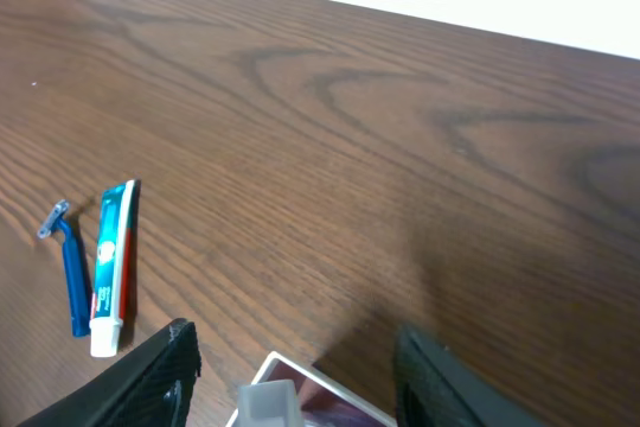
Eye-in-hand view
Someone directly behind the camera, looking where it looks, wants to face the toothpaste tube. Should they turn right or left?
left
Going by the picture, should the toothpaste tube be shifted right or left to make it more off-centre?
left
